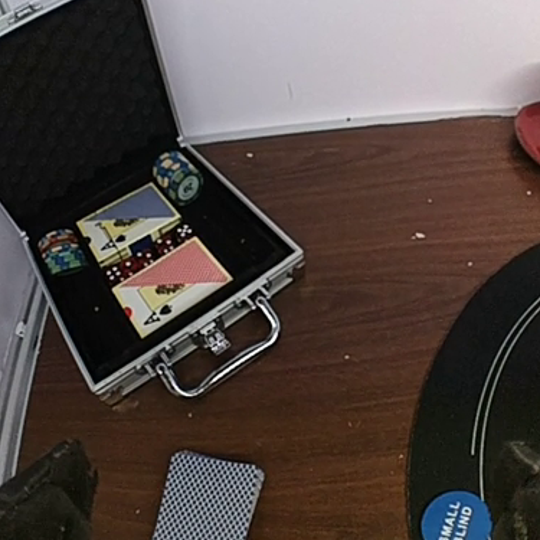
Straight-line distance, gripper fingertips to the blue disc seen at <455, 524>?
25.4 centimeters.
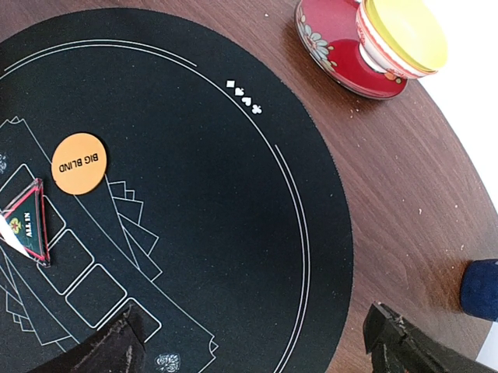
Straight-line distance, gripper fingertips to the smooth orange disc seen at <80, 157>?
17.6 centimeters.
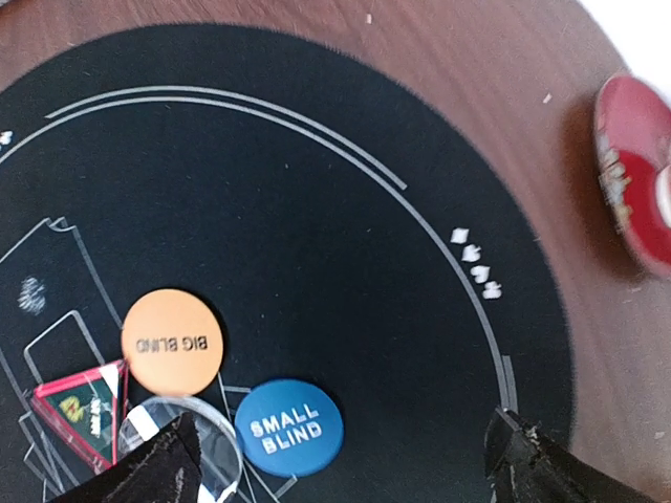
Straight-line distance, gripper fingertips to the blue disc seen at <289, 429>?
6.3 centimeters.
